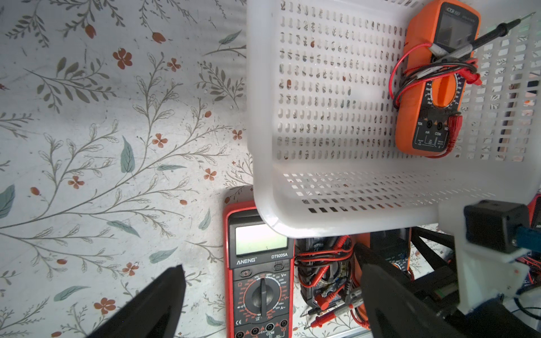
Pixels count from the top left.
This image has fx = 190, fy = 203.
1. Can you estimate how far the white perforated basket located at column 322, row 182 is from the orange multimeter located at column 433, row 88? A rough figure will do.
In the real scene, the orange multimeter located at column 433, row 88 and the white perforated basket located at column 322, row 182 are separated by 0.18 m, point to point.
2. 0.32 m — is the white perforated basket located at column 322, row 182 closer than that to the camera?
yep
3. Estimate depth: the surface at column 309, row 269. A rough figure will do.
The estimated depth of the surface at column 309, row 269 from the camera is 0.24 m.
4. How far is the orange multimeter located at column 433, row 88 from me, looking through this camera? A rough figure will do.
Along the camera's viewing axis, the orange multimeter located at column 433, row 88 is 0.24 m out.
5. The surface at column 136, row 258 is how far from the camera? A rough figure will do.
The depth of the surface at column 136, row 258 is 0.21 m.
